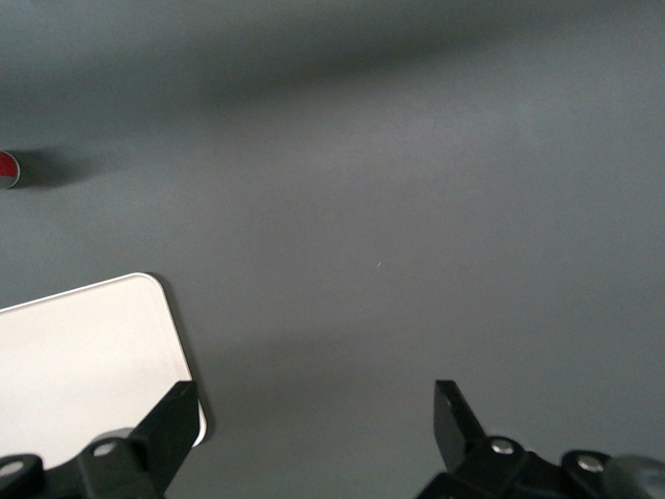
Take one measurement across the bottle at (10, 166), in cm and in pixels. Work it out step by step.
Real size ≈ 4.5 cm
Opposite edges: (10, 154), (10, 187)
Apparent size = 187 - 154 = 33 px
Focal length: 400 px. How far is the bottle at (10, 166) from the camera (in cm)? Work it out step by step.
Depth = focal length · real size / apparent size = 400 · 4.5 / 33 = 54.5 cm
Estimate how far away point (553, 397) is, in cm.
58.0
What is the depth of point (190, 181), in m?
0.55
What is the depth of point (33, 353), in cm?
57.6
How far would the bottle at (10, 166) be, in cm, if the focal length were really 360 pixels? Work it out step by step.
Depth = focal length · real size / apparent size = 360 · 4.5 / 33 = 49.1 cm
